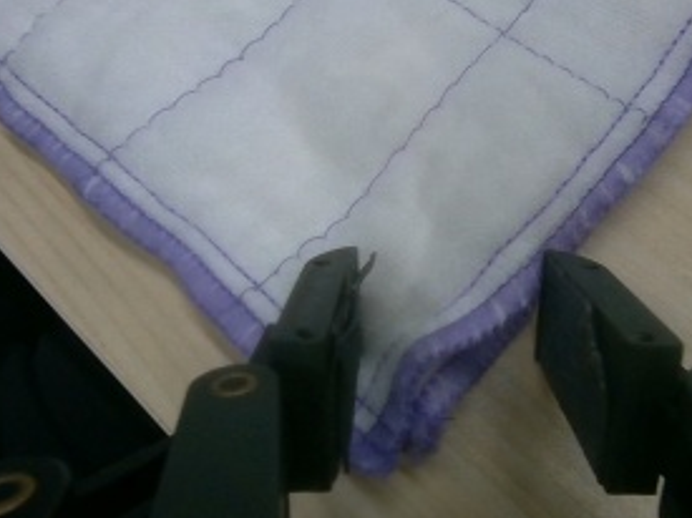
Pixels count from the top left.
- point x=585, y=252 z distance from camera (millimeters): 115
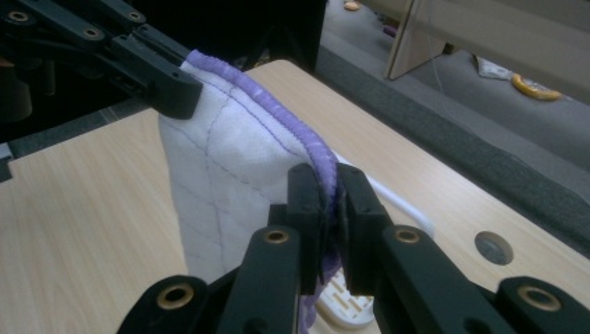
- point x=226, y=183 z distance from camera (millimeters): 130
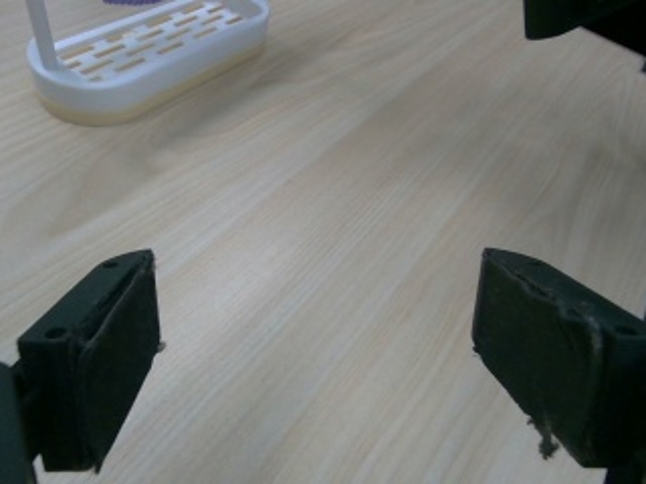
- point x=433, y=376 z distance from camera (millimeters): 192
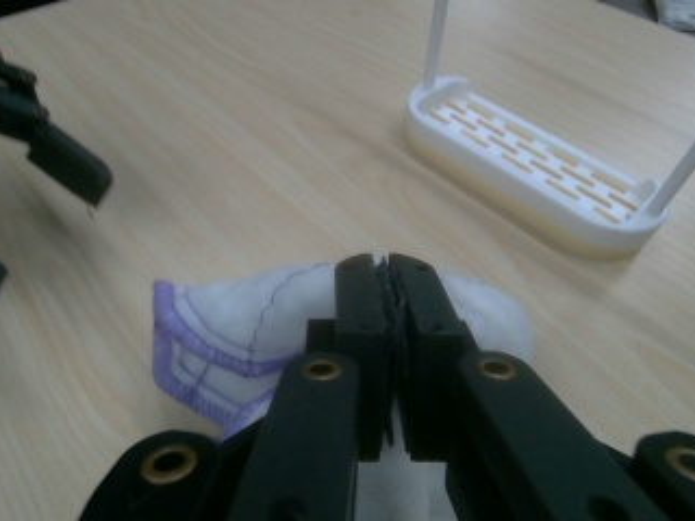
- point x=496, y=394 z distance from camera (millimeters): 64
